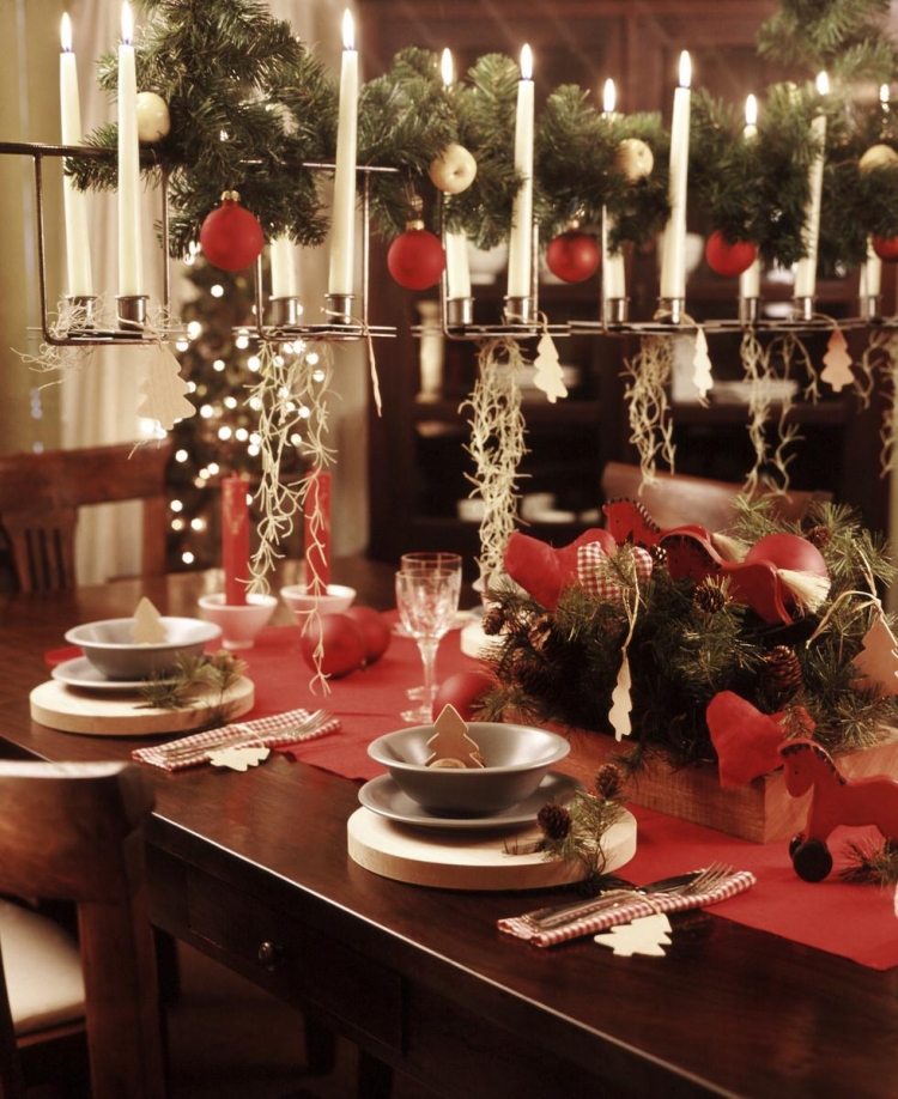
**Question:** In terms of depth, which comes first from the camera: the white taper candle at (344, 171) or the silver fork at (624, 896)?
**Answer:** The silver fork.

**Question:** What's the depth to the wooden round charger at (472, 854), in meters?
**Answer:** It's 2.04 m away.

**Question:** Is the checkered napkin at (628, 911) located more distant from the camera compared to the surface at (829, 536)? Write 1 for yes and 0 for no.
**Answer:** 0

**Question:** I want to know how far the checkered napkin at (628, 911) is from the white dinner plate at (418, 817). In meters, please.
**Answer:** It's about 0.25 m.

**Question:** What's the depth of the gray bowl at (471, 785) in this frame, in meters?
**Answer:** Roughly 2.07 m from the viewpoint.

**Question:** Please estimate how far the silver fork at (624, 896) lies from the gray bowl at (471, 785). In meters, please.
**Answer:** Just about 0.19 m.

**Question:** Range to the white dinner plate at (418, 817), in meters?
**Answer:** That's 2.09 m.

